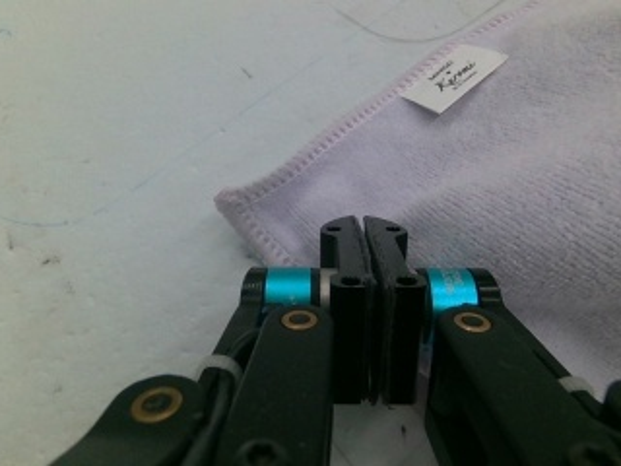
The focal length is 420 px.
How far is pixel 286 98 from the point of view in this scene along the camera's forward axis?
0.455ft

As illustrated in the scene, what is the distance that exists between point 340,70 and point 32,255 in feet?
0.364

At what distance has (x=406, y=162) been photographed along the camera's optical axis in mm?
108

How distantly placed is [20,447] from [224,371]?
7.4 centimetres

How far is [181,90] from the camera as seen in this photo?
0.142m

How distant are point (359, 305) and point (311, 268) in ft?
0.044

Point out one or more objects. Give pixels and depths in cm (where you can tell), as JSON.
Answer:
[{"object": "label", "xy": [455, 76], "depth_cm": 12.3}, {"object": "towel", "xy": [585, 195]}]

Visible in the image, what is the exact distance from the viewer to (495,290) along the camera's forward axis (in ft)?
0.261

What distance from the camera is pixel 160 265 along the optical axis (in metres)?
0.118

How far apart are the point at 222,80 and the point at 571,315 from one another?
12.3cm

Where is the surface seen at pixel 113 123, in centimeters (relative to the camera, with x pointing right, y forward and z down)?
(-6.4, 13.8, -3.6)

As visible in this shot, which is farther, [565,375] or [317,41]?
[317,41]

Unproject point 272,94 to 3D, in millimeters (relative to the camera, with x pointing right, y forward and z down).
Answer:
(-12, 140, -46)

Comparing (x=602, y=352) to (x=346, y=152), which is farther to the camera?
(x=346, y=152)

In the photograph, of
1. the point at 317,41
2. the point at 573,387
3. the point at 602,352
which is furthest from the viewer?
the point at 317,41

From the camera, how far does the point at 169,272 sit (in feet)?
0.385

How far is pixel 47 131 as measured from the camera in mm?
139

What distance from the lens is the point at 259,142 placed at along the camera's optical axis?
0.435 ft
